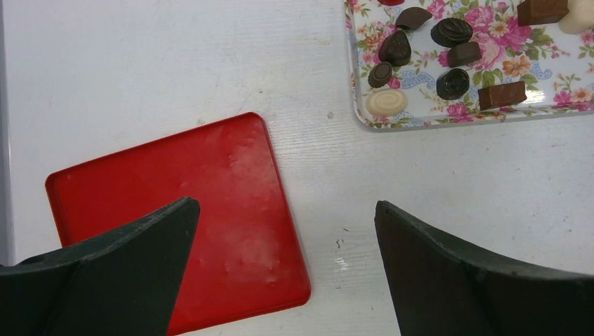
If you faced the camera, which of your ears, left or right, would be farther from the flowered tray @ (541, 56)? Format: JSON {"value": "right"}
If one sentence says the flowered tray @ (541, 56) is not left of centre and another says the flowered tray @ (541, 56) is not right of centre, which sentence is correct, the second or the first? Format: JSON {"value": "the first"}
